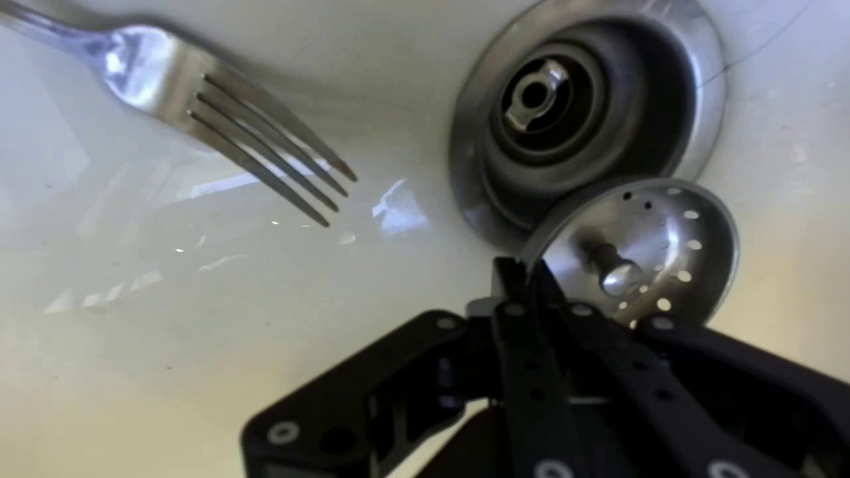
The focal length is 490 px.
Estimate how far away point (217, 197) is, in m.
0.167
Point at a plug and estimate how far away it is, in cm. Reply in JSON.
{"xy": [665, 245], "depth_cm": 17.7}
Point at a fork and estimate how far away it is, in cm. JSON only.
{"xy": [153, 73], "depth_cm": 13.6}
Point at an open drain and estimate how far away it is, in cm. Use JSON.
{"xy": [638, 112], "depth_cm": 19.2}
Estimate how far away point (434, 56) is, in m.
0.155
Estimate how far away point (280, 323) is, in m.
0.201
